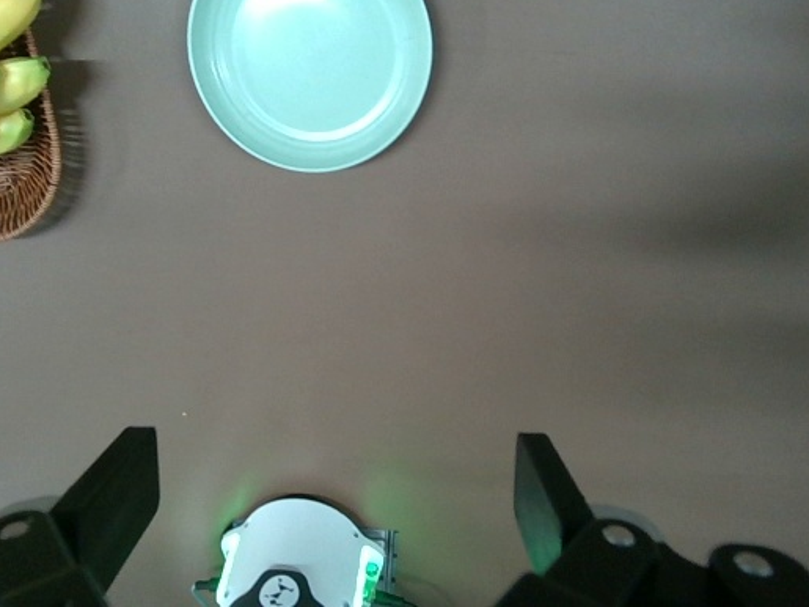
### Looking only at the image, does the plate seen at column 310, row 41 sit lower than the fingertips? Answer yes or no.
No.

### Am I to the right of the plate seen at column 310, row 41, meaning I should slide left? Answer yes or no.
yes

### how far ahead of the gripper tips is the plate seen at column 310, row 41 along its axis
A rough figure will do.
I'd say 14 in.

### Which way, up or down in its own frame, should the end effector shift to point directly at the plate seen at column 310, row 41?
It's up.

